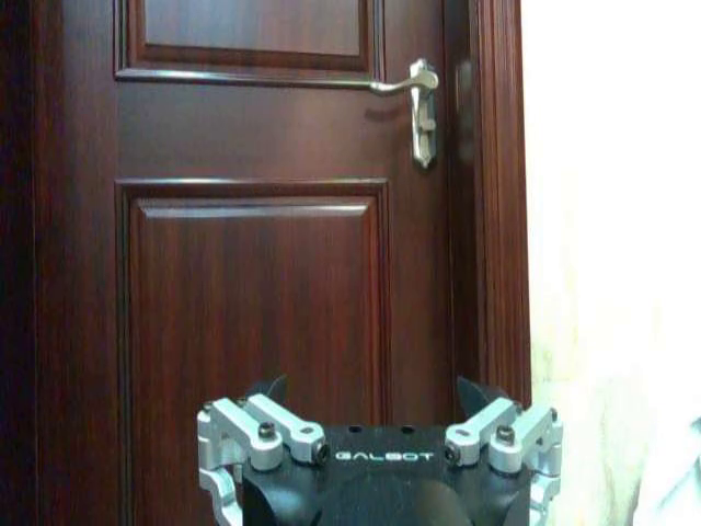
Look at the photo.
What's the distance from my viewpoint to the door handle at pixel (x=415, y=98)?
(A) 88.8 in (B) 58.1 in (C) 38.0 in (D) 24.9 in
D
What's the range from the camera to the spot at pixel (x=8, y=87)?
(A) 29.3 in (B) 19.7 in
B
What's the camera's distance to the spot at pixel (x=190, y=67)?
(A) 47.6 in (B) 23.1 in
B
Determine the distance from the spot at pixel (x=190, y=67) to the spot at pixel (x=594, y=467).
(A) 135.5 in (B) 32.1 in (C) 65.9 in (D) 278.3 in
B
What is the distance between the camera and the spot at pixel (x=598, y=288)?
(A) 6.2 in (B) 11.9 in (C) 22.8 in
C
